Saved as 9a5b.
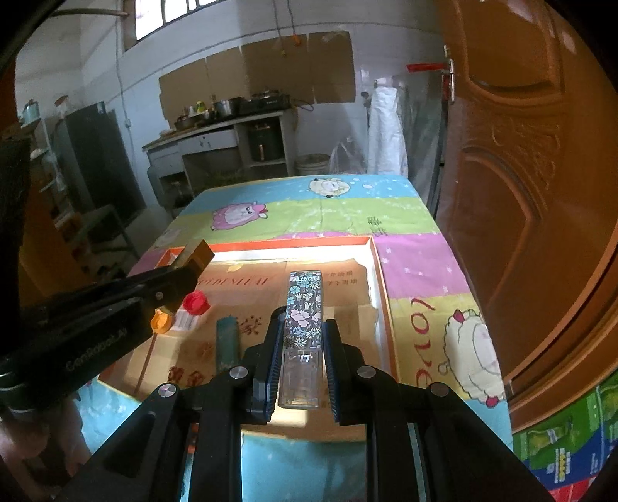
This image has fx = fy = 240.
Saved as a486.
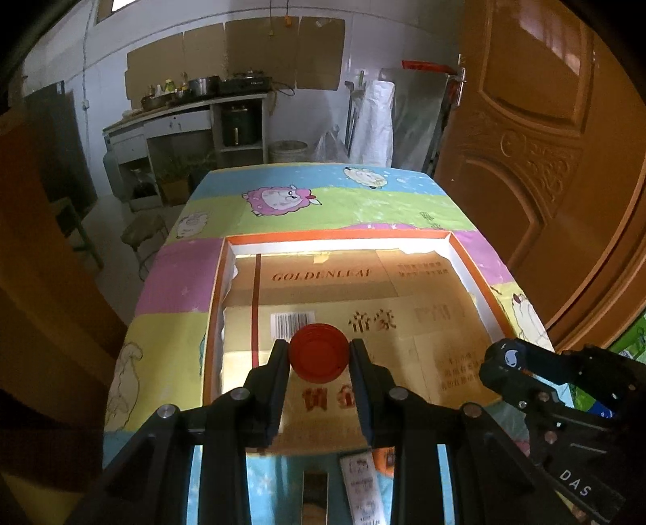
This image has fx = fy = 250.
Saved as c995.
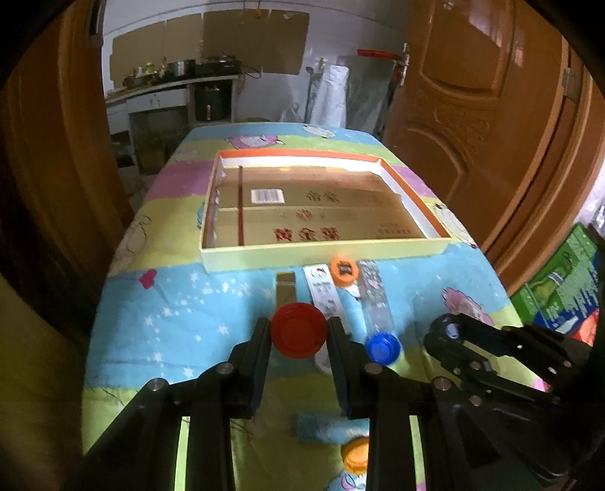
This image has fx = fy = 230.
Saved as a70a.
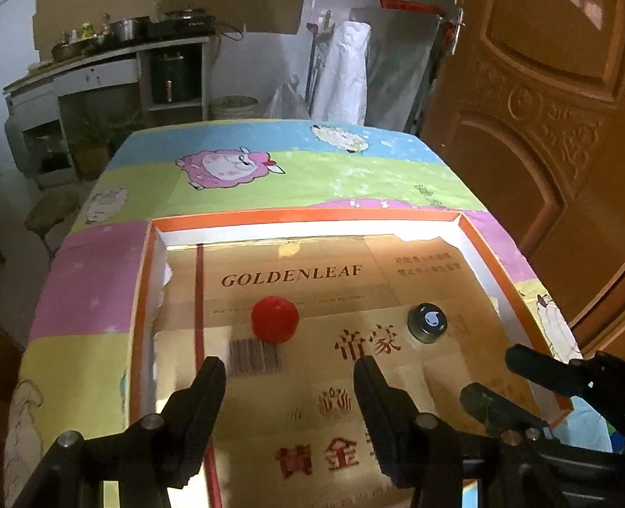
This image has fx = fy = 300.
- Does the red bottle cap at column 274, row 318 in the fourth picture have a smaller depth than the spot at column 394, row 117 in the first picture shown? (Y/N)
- Y
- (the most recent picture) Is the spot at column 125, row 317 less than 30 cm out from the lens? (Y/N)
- Y
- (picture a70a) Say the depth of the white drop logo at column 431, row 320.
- 20.5 cm
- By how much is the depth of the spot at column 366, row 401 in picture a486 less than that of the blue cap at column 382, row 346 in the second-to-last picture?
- 10.9 cm
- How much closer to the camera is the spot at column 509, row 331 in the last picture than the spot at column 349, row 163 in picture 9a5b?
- 98.3 cm
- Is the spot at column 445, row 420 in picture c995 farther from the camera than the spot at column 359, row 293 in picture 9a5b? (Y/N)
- N
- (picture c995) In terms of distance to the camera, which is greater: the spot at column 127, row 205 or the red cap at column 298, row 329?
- the spot at column 127, row 205
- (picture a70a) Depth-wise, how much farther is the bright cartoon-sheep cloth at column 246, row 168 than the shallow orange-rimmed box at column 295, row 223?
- 9.8 cm
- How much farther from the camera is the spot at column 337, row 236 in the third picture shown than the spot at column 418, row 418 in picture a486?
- 20.9 cm
